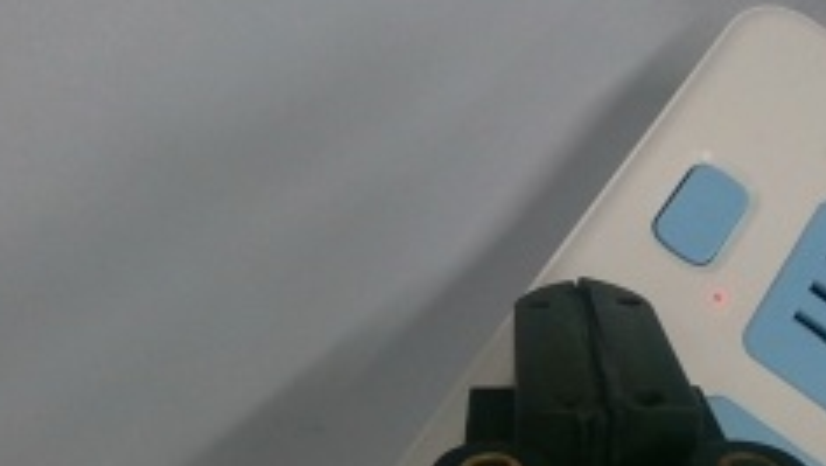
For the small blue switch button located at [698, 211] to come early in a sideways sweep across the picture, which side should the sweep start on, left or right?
right

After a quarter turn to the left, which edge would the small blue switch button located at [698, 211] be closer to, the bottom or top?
top

